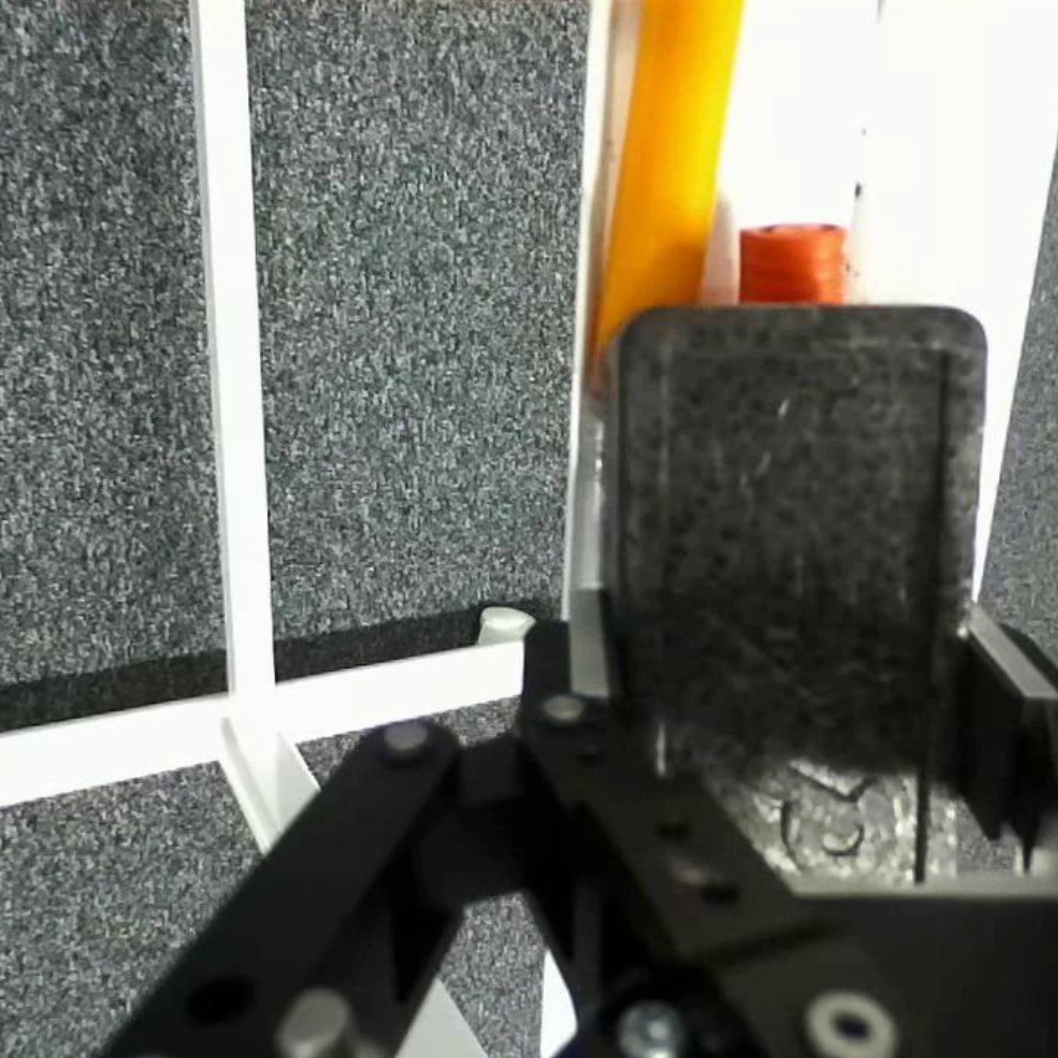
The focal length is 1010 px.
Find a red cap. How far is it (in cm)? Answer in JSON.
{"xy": [791, 266], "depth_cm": 17.1}
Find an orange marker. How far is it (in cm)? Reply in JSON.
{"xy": [672, 146], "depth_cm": 16.0}
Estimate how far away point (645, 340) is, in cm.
13.9
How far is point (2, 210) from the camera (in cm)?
78.0
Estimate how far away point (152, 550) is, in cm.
90.3
